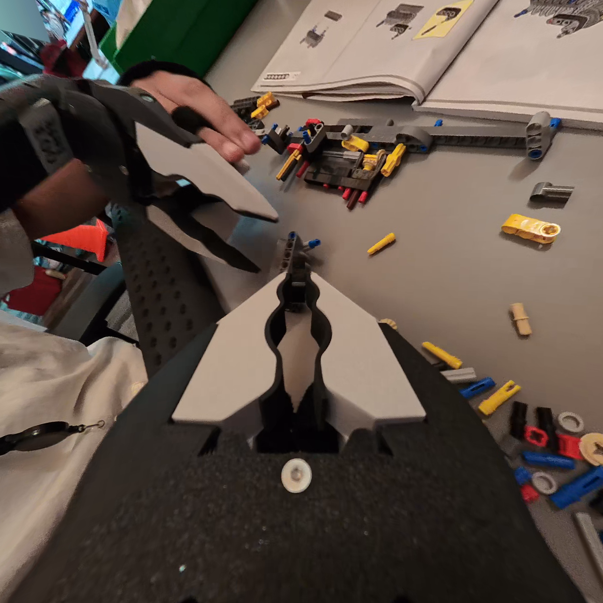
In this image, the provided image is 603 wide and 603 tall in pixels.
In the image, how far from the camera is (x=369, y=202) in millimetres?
198

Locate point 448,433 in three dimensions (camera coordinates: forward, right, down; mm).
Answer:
(60, 35, 32)

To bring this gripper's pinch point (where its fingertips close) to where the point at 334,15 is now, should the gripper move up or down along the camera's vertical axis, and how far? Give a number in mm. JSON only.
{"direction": "up", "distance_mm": 312}

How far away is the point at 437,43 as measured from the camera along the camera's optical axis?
0.612ft

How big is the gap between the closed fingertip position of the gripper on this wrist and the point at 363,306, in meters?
0.05

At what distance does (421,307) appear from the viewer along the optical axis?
155mm

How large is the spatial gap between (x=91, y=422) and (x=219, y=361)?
266mm

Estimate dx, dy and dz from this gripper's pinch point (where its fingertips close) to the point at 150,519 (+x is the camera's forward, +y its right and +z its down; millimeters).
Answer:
(-108, -25, 53)

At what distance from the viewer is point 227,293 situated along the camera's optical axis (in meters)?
0.25

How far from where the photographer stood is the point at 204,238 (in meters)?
0.20

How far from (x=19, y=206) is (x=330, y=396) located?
0.42 metres

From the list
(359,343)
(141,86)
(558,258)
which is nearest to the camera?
(359,343)

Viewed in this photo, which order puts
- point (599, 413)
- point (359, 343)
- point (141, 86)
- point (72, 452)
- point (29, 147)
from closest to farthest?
point (359, 343) → point (599, 413) → point (29, 147) → point (141, 86) → point (72, 452)

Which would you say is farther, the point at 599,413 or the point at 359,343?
the point at 599,413

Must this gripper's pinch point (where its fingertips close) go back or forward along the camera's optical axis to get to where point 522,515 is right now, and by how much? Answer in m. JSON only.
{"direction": "back", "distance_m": 0.105}

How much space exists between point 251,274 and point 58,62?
3283mm

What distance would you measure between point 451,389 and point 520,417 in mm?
77

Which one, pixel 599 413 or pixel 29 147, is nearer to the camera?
pixel 599 413

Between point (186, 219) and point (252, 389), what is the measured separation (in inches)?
7.14

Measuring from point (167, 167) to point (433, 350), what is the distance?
0.20 meters

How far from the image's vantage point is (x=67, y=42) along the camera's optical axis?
6.619 feet

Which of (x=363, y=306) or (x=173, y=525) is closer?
(x=173, y=525)

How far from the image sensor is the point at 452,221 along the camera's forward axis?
161 mm

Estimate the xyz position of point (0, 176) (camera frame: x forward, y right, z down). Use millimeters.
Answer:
(144, -171, -71)

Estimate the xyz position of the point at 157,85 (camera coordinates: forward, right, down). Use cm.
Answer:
(18.6, -10.6, -15.9)

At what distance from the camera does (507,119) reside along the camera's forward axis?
0.533 feet

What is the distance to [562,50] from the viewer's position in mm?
154
